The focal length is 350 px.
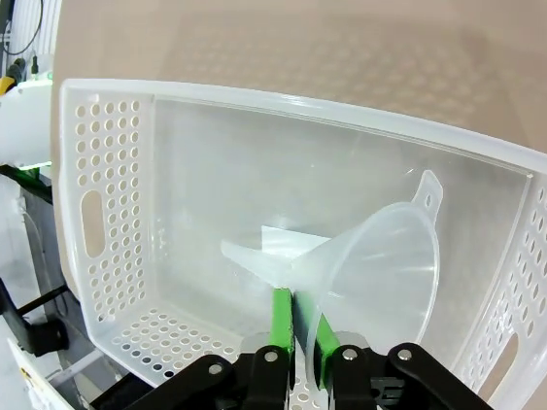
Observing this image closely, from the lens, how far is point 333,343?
0.116 m

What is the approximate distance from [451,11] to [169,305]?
1.021 ft

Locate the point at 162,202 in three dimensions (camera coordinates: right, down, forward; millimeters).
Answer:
(-89, -2, 275)

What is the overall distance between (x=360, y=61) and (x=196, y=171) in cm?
13.7

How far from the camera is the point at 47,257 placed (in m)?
2.104

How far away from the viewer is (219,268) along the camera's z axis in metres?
0.265

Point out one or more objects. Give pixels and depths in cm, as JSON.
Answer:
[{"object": "funnel", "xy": [383, 271], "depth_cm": 19.4}]

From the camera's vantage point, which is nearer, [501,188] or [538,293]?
[538,293]

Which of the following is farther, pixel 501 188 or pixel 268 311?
pixel 268 311

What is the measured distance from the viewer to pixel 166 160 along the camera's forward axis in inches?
10.31

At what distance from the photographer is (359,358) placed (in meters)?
0.103

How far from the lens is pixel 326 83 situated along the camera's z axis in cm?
19.0

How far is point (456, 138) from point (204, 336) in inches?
9.91

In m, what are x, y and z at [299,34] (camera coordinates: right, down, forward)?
(0.014, -0.099, 0.189)

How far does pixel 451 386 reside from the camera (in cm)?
8.6

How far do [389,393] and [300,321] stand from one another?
4.8 cm

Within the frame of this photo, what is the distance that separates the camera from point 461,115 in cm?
16.0

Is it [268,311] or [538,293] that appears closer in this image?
[538,293]
